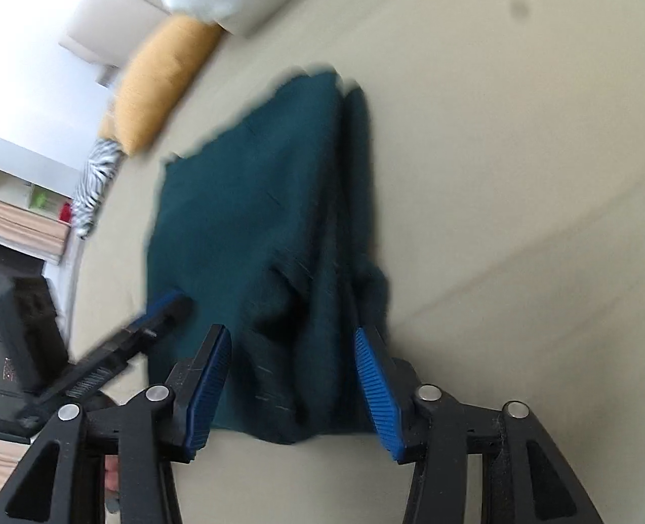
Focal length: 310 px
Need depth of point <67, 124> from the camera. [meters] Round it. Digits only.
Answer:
1.58
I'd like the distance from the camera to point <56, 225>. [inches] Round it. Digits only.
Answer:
79
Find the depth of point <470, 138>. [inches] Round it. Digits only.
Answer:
5
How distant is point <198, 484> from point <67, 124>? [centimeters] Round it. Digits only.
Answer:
254
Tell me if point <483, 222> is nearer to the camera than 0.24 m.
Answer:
yes
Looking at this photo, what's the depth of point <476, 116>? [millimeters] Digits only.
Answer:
127
